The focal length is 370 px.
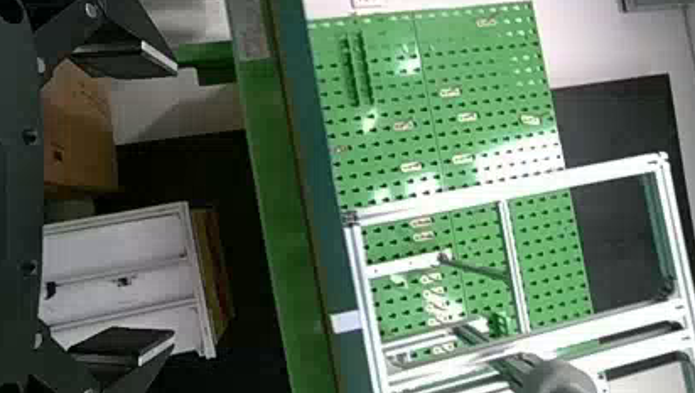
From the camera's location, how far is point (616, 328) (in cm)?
44.9

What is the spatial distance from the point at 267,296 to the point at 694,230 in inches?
69.98

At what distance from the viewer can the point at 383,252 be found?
1250 millimetres

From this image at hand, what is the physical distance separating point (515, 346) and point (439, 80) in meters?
1.093

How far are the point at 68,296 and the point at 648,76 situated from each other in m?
2.130

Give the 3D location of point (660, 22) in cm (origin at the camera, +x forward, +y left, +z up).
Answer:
(159.9, -137.2, 76.2)

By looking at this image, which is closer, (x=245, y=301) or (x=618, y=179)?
(x=245, y=301)

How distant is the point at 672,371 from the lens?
1.492m

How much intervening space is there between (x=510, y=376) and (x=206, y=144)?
1127mm

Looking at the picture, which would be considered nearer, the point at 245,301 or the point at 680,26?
the point at 245,301

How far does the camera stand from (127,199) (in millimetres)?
1184

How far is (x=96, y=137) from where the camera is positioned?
3.173ft

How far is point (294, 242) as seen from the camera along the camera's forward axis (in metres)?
0.484

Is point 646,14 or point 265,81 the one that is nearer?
point 265,81

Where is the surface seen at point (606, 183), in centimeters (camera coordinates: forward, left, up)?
(142.6, -102.1, 5.3)

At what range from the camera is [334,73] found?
1275 mm

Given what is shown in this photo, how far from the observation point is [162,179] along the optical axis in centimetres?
120.5

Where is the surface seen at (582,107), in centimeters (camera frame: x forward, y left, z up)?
(145.9, -94.6, 36.0)

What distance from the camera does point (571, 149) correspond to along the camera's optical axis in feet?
4.716

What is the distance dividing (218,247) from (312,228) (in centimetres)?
74.5

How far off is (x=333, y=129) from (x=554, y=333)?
3.152 ft

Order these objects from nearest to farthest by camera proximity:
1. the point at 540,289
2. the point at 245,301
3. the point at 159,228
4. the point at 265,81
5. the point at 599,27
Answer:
1. the point at 265,81
2. the point at 159,228
3. the point at 245,301
4. the point at 540,289
5. the point at 599,27

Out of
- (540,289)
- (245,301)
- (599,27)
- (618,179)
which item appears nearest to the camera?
(245,301)
